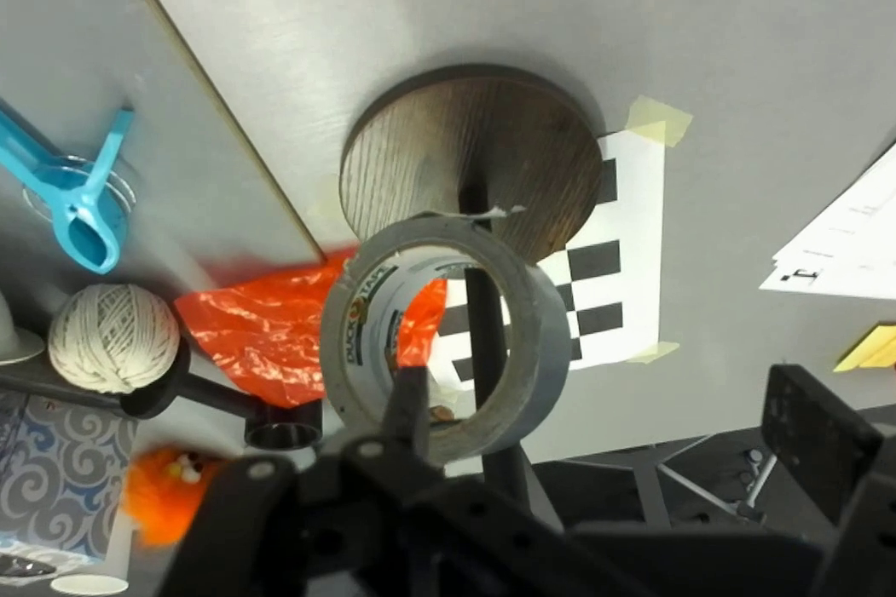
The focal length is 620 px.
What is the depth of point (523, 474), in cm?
28.1
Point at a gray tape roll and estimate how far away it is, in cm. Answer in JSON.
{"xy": [426, 246], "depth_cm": 26.3}
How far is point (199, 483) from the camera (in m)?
0.663
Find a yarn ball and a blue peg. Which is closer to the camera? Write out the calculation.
Yarn ball: at (112, 341), depth ≈ 41.7 cm
Blue peg: at (85, 212), depth ≈ 37.3 cm
Depths: 37.3 < 41.7
Answer: blue peg
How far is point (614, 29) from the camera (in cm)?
33.8
